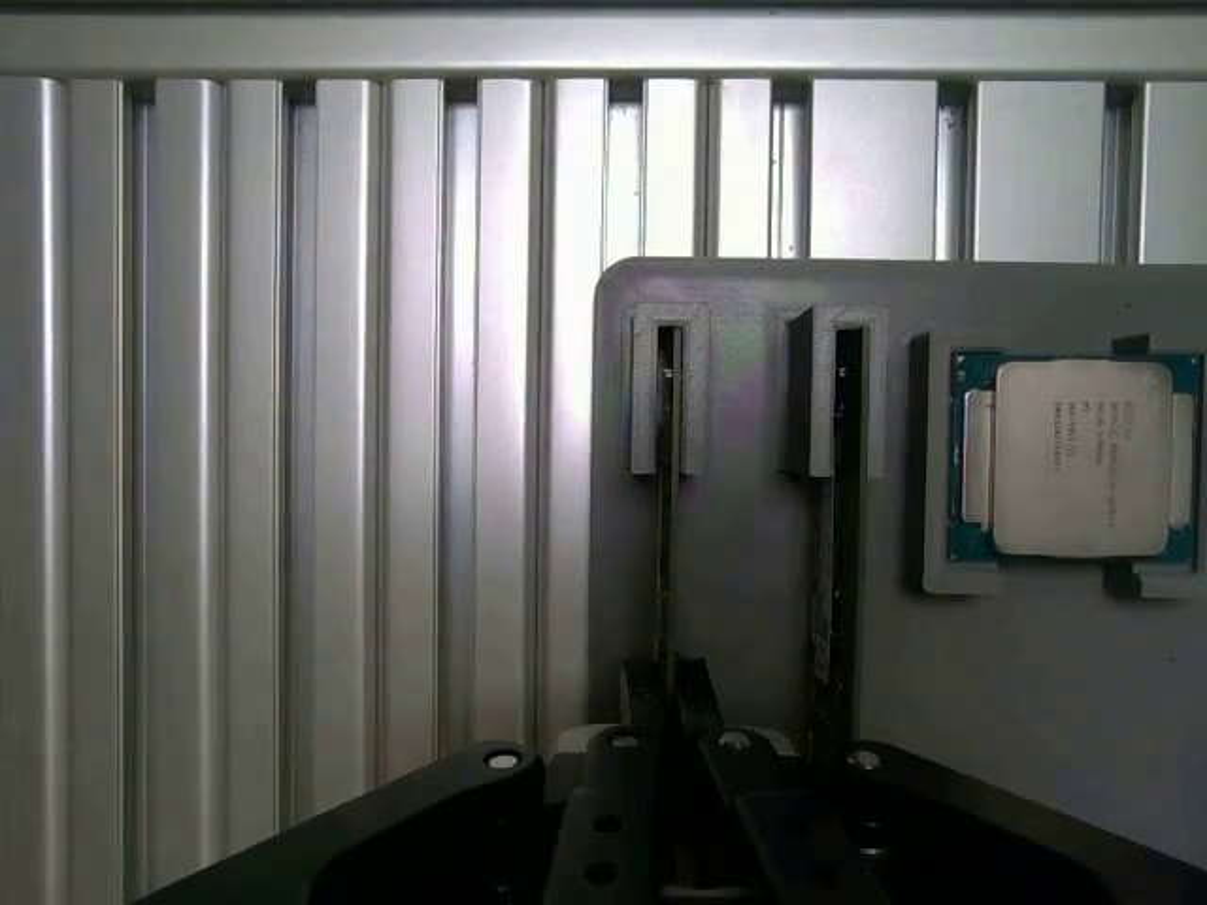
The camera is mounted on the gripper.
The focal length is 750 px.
Q: Where in the image can you see a square silver processor chip?
A: <1083, 459>
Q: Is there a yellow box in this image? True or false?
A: False.
